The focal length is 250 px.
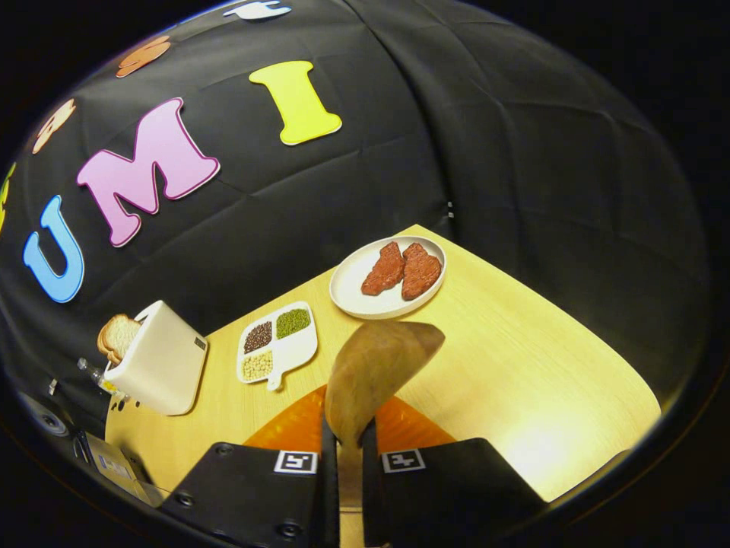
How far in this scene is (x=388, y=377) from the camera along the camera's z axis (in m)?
0.084

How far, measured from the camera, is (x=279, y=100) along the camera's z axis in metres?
0.418

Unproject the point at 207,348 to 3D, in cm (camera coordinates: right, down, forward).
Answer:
(-33.6, 18.1, 42.2)

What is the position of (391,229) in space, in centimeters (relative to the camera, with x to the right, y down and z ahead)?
(7.9, -14.9, 71.2)

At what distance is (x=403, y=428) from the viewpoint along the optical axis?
0.290ft

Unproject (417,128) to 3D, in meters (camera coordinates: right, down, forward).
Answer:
(0.172, -0.506, 0.611)

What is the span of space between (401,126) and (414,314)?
612 millimetres

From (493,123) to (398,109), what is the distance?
27.8cm

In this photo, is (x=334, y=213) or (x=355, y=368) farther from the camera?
(x=334, y=213)

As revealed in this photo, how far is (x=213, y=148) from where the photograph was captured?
0.404 m

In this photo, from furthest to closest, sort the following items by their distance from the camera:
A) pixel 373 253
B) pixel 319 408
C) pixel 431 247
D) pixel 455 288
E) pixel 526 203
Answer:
1. pixel 526 203
2. pixel 373 253
3. pixel 431 247
4. pixel 455 288
5. pixel 319 408

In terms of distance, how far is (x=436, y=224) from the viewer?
2.580 ft

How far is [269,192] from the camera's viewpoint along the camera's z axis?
514mm

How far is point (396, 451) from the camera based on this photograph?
0.222ft

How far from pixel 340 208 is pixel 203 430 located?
63.3 cm

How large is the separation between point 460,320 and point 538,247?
22.48 inches

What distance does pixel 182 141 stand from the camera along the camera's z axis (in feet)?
1.167

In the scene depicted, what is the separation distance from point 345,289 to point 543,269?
671 mm

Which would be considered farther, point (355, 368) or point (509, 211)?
point (509, 211)

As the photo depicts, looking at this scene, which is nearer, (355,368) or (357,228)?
(355,368)

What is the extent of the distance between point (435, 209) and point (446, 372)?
65.3 cm

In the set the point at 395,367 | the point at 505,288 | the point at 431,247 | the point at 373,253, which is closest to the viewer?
the point at 395,367

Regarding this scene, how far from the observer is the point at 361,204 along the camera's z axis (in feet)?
2.089
